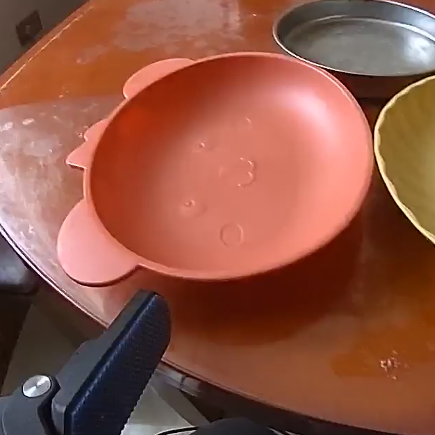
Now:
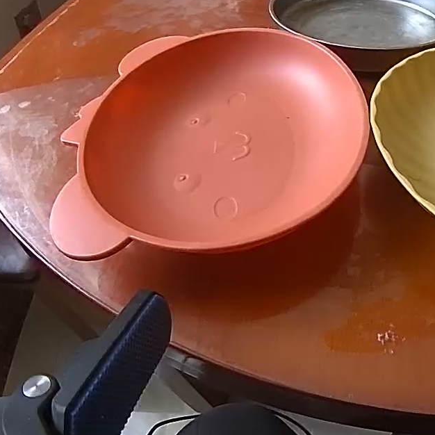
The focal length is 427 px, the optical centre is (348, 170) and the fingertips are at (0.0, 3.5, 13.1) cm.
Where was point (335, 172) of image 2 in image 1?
[341, 202]
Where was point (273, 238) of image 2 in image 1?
[280, 268]
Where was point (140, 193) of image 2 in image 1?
[147, 219]
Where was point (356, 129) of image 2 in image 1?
[361, 158]
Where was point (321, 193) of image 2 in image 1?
[327, 223]
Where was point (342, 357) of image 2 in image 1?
[346, 381]
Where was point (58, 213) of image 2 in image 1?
[66, 237]
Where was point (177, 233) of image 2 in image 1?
[184, 261]
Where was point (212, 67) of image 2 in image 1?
[218, 91]
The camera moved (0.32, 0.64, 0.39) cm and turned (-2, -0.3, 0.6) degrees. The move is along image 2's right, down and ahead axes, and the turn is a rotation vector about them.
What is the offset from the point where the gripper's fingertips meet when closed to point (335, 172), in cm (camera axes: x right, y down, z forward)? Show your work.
In image 1: (341, 202)
Lens distortion: small
With the camera's turn undone = (341, 202) rotated by (2, 0.3, -0.6) degrees = (344, 187)
Disparity in y = 187 − 172 = 15 px
Pixels from centre = 187 − 170 = 17 px
Depth = (focal length × move down − pixels from centre × move ahead) ÷ disparity = (427 × 0.64 − 17 × 0.39) ÷ 15 = (273.28 − 6.63) ÷ 15 = 266.65 ÷ 15 = 17.8 cm
Right of the camera = (x − centre x) × depth ÷ focal length = (335 − 348) × 17.8 ÷ 427 = -0.5 cm
Down from the camera = (y − centre y) × depth ÷ focal length = (172 − 170) × 17.8 ÷ 427 = 0.1 cm
Offset = (right, down, depth) − fingertips = (-0.5, 0.1, 17.8) − (0.0, 3.5, 13.1) = (-0.5, -3.4, 4.7) cm
Between the fingers? no
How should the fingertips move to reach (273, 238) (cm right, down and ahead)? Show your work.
In image 1: (280, 268)
Lens distortion: too large to triangulate
Depth ≈ 14.2 cm
Right of the camera = (x − centre x) × depth ÷ focal length = (273 − 348) × 14.2 ÷ 427 = -2.5 cm
Down from the camera = (y − centre y) × depth ÷ focal length = (238 − 170) × 14.2 ÷ 427 = 2.3 cm
Offset = (right, down, depth) − fingertips = (-2.5, 2.3, 14.2) − (0.0, 3.5, 13.1) = (-2.5, -1.2, 1.1) cm
Between the fingers? maybe
